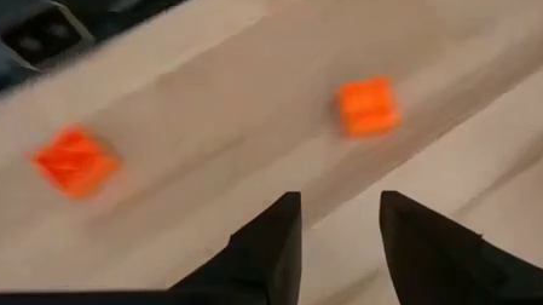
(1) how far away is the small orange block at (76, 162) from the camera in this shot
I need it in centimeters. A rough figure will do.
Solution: 23
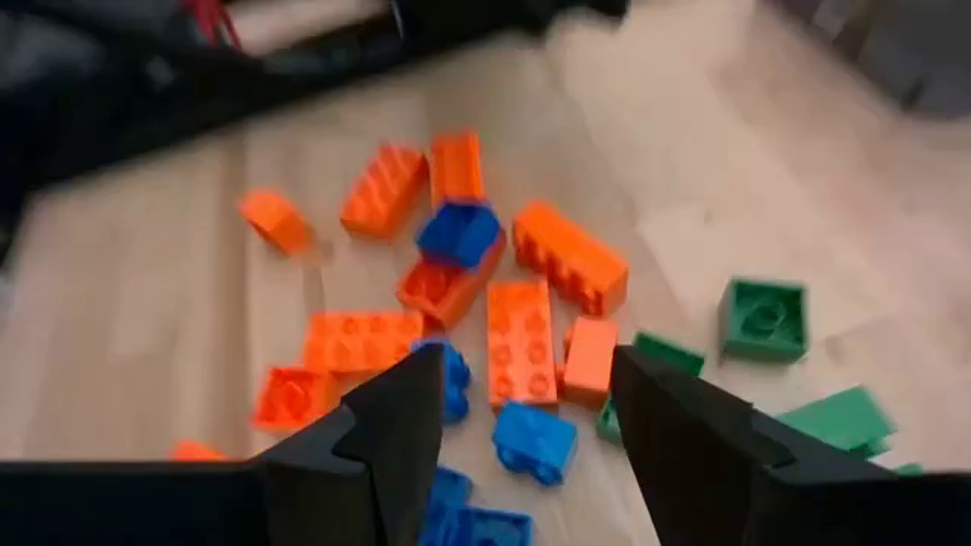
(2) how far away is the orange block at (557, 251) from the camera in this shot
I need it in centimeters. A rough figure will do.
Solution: 24
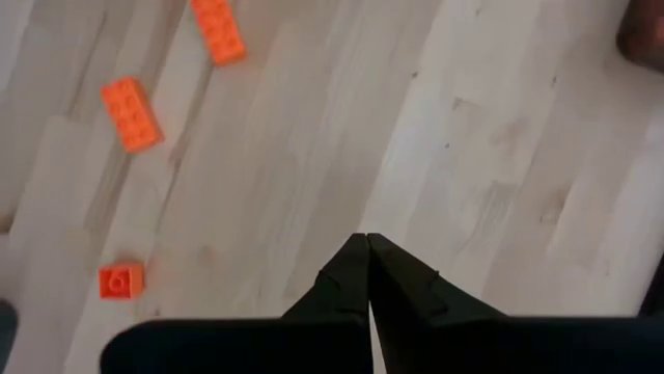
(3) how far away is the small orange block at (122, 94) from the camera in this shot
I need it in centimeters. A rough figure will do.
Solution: 31
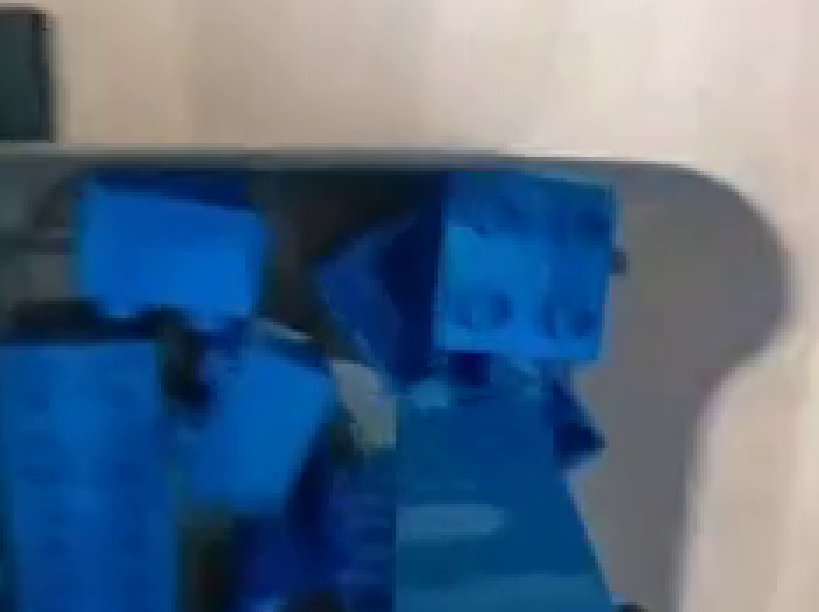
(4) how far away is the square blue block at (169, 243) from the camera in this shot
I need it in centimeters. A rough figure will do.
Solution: 20
